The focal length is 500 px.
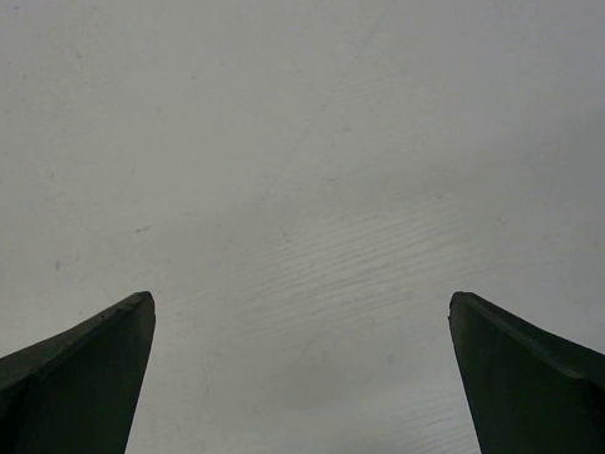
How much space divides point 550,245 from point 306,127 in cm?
16.8

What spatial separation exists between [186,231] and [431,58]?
19.9 cm

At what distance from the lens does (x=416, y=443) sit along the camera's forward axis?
27.4 cm

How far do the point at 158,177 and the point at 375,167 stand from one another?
0.144m

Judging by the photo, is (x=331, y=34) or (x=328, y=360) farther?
(x=331, y=34)

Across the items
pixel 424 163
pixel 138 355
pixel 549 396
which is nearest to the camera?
pixel 549 396

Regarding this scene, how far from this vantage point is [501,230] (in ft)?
0.974

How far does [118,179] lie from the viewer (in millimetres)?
336

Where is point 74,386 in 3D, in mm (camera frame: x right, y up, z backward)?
(-46, -32, -99)

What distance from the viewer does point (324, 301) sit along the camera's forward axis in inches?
11.83

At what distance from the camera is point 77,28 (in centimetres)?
36.7

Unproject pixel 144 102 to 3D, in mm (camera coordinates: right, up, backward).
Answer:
(-110, 87, -348)

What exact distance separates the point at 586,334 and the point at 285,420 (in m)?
0.179

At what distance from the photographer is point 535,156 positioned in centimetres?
30.4

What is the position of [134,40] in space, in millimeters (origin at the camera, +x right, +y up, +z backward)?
(-122, 135, -360)

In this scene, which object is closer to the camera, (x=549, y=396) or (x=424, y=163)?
(x=549, y=396)

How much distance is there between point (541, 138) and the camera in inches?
12.07

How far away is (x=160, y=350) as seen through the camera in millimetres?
305

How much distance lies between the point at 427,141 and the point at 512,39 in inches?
3.60

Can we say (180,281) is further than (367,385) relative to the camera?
Yes

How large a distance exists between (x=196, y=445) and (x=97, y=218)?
0.159m

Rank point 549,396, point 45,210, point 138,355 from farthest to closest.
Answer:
point 45,210, point 138,355, point 549,396

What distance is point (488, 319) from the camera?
0.386 ft
